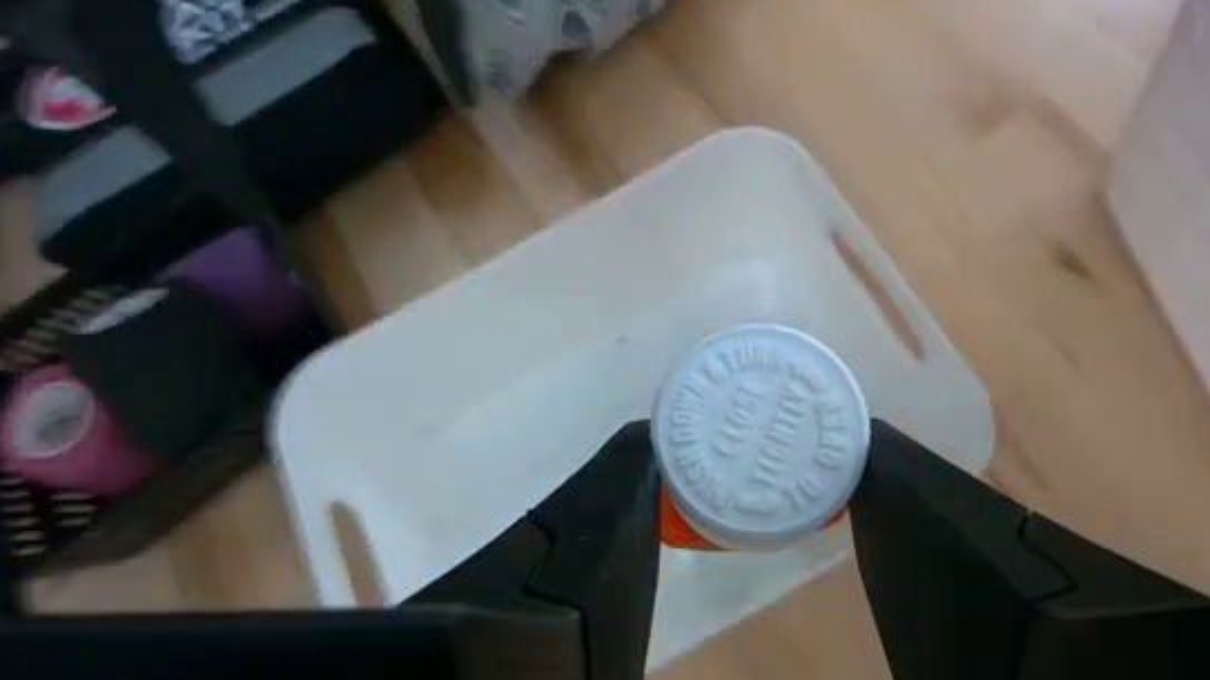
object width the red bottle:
2.9 centimeters.
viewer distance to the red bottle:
9.5 centimeters.
